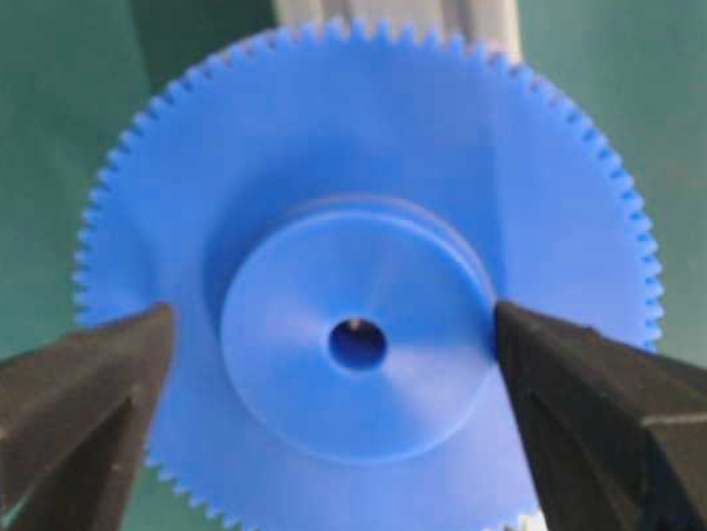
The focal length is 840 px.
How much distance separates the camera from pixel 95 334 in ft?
0.454

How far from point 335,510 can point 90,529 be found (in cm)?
6.3

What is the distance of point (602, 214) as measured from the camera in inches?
6.31

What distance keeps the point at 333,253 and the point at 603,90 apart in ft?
0.396

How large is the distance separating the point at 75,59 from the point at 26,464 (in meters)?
0.167

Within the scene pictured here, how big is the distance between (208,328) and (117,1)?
116 millimetres

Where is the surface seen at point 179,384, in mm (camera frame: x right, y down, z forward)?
(-35, 24, 169)

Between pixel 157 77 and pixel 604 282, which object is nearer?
pixel 604 282

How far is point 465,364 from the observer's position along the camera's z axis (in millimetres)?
158

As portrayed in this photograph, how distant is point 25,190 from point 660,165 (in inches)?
7.47

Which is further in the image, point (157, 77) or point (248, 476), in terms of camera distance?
point (157, 77)

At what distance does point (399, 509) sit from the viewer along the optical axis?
6.92 inches

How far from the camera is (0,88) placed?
0.246 metres

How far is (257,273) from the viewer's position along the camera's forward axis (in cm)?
15.4

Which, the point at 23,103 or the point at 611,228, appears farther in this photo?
the point at 23,103

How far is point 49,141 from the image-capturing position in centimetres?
25.1

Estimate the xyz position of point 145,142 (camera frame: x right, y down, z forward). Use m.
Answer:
(-0.040, -0.023, 0.161)

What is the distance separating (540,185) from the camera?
0.159 meters

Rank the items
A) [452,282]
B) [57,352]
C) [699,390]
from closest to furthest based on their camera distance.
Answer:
[699,390] → [57,352] → [452,282]

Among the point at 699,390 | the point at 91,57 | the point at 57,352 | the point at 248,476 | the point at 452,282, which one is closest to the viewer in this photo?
the point at 699,390

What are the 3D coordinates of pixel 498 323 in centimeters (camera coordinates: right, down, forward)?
(2.7, 1.1, 15.3)

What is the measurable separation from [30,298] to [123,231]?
12.0cm

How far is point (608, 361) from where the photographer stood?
0.119 m
